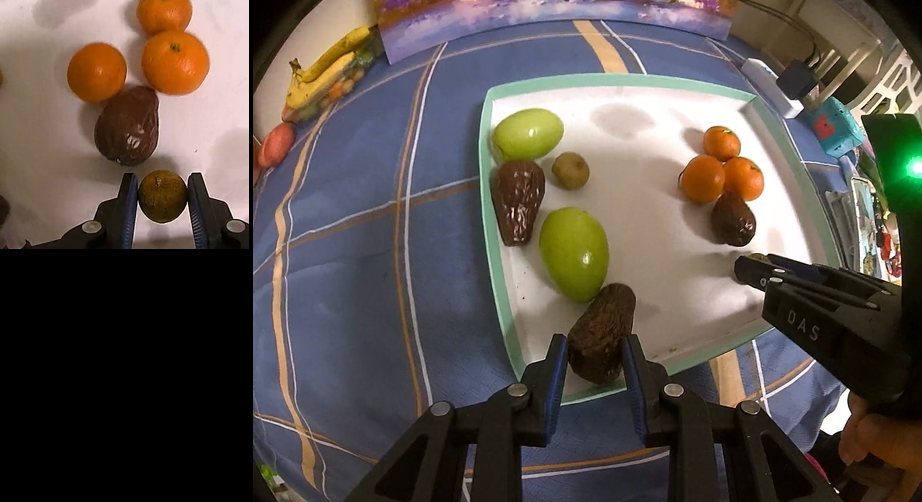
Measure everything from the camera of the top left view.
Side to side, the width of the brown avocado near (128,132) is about 0.033m.
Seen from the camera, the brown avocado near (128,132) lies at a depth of 0.120m.
